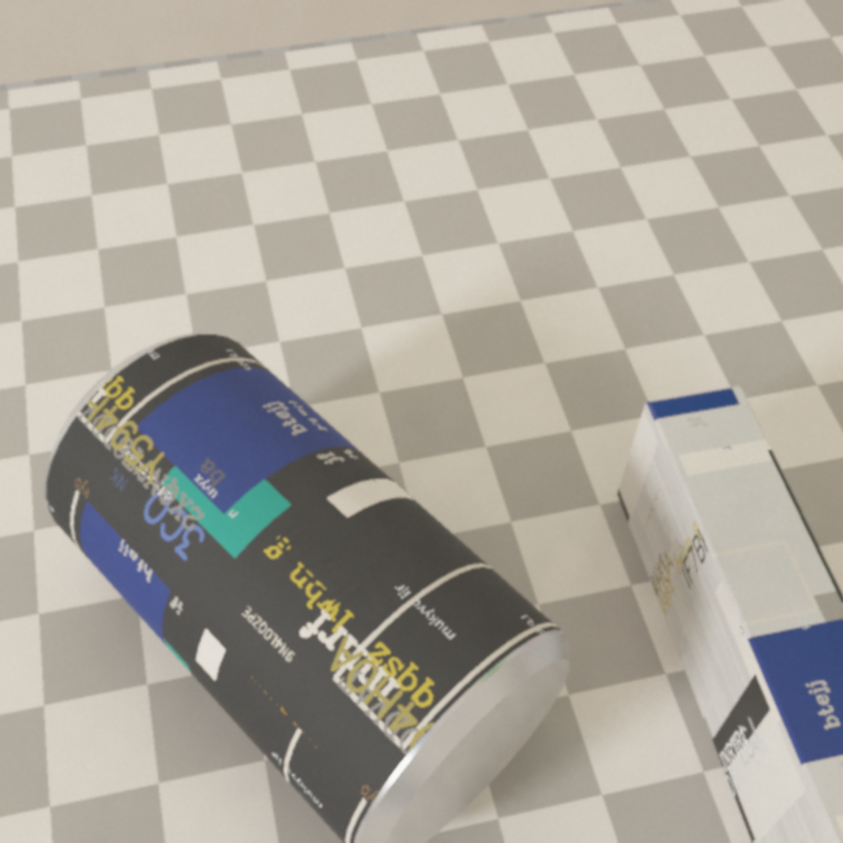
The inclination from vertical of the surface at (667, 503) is 0 degrees.
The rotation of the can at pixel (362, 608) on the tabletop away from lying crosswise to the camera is 46 degrees.
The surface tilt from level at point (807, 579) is 0 degrees.
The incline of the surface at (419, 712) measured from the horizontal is 22 degrees.
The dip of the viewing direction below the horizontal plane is 54 degrees.
